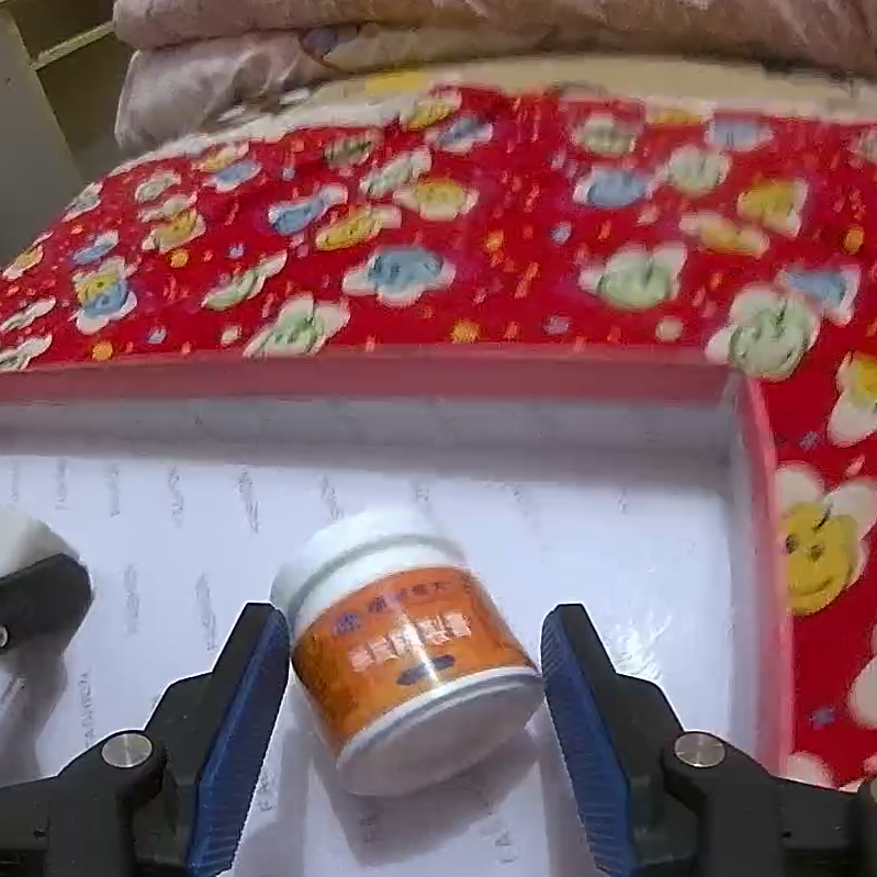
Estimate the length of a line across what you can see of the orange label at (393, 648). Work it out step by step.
Actual span ≈ 3.7 cm
Endpoints: (305, 685), (493, 607)
Apparent span = √((493 − 305)² + (685 − 607)²) = 204 px
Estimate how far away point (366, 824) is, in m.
0.124
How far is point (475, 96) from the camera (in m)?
0.362
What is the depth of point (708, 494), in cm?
15.2
